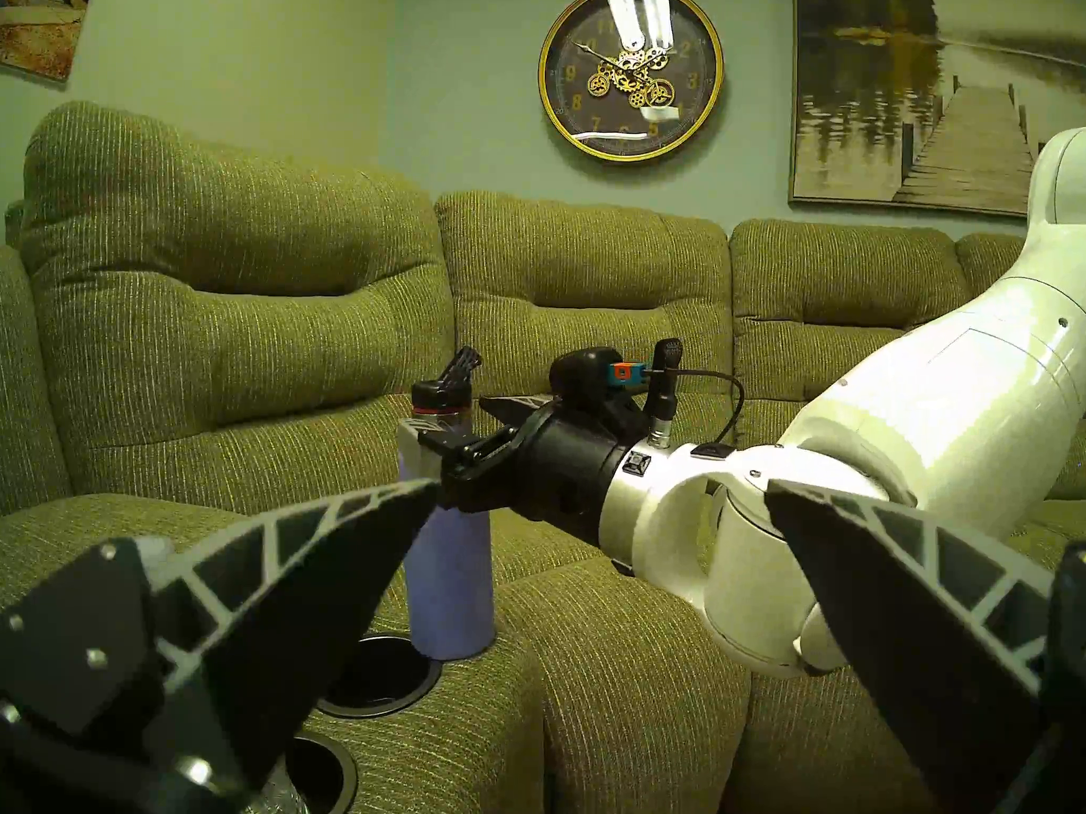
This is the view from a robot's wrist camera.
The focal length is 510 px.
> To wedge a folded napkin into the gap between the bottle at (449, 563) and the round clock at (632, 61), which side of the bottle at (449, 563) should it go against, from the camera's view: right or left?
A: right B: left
A: right
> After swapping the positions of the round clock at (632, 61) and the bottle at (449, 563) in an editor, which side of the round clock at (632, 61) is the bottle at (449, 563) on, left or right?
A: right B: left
A: right
